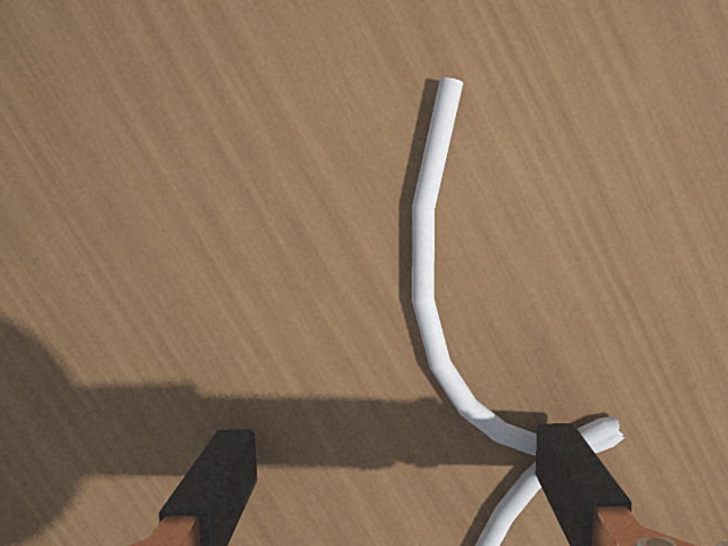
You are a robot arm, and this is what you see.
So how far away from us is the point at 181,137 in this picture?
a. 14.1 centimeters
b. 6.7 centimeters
a. 14.1 centimeters

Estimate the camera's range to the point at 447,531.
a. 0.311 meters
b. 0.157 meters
b. 0.157 meters

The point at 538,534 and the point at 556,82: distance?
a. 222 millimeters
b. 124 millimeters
b. 124 millimeters

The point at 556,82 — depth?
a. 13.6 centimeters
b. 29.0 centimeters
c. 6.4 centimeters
a. 13.6 centimeters

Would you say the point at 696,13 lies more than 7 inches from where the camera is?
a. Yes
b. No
b. No

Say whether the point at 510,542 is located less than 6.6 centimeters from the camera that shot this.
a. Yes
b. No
b. No

